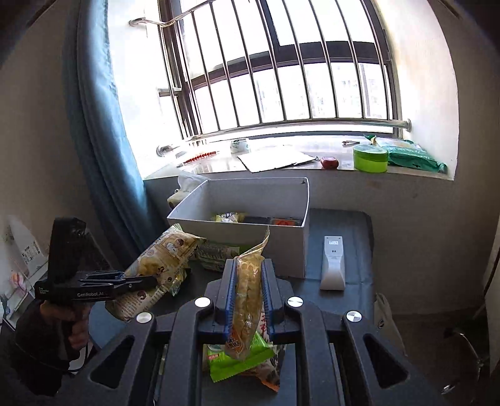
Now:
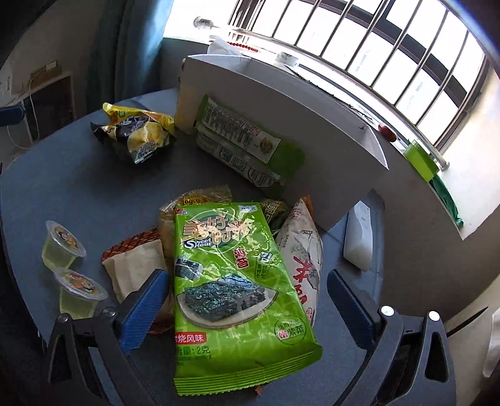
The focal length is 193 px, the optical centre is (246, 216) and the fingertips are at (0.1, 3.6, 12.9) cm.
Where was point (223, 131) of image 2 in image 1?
[211, 256]
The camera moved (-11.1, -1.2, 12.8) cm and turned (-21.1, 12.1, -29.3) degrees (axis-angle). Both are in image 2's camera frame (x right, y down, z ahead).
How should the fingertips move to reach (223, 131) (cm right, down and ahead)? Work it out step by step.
Match in image 1: (211, 256)
Lens distortion: small
Corrected for the turn = (211, 256) rotated by (21.1, -12.1, 29.3) degrees = (169, 152)
Parallax in x = 169 − 223 = -54 px
Pixels from centre = 169 − 246 = -77 px
Depth = (focal length × move right − pixels from centre × move ahead) / parallax = (193 × (-11.1) − (-77) × 12.8) / (-54) = (-2142.3 − (-985.6)) / (-54) = -1156.7 / (-54) = 21.4 cm
Right of the camera ≈ -2.8 cm
Down from the camera ≈ -10.1 cm
From the fingertips = (right, down, depth) − fingertips = (-2.8, -10.1, 21.4) − (0.1, 3.6, 12.9) = (-2.9, -13.7, 8.5) cm
Would closing now pinch that exact spot? no
